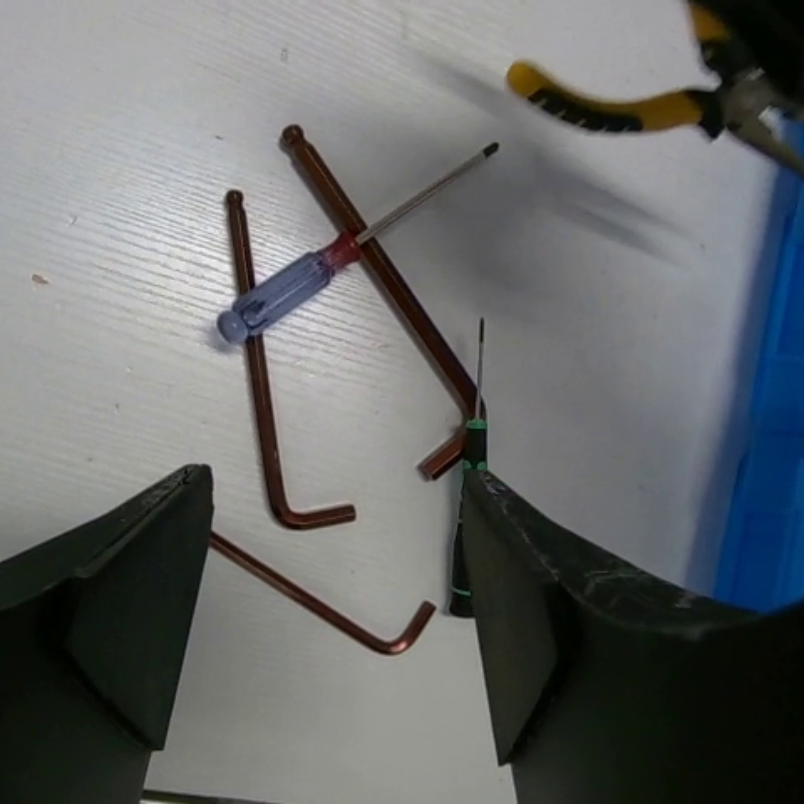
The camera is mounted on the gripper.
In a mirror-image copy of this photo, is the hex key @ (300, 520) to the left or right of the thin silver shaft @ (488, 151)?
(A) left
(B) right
B
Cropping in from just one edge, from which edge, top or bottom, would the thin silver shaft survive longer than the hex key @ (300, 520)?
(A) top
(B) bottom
B
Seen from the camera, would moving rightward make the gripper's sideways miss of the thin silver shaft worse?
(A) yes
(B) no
B
